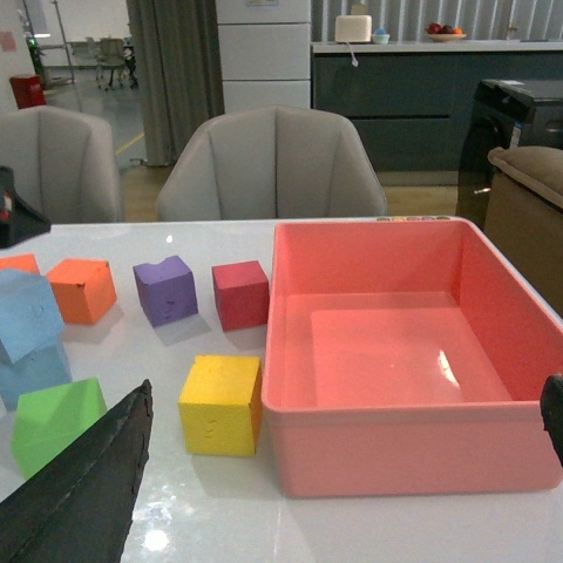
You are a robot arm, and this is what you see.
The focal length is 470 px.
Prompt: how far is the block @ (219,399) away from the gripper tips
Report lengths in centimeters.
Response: 29.6 cm.

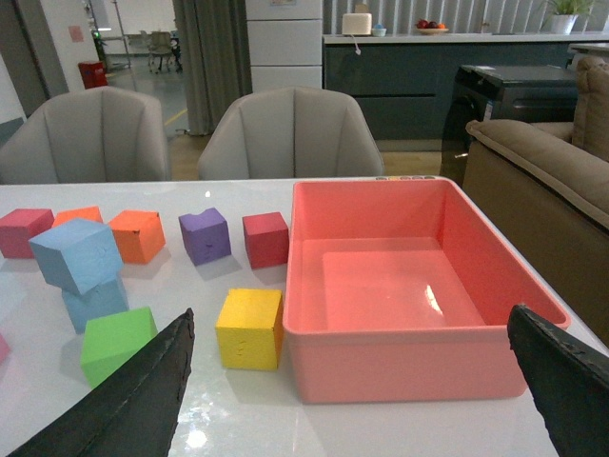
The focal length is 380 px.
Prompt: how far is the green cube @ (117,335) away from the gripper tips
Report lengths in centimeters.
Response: 33.8 cm.

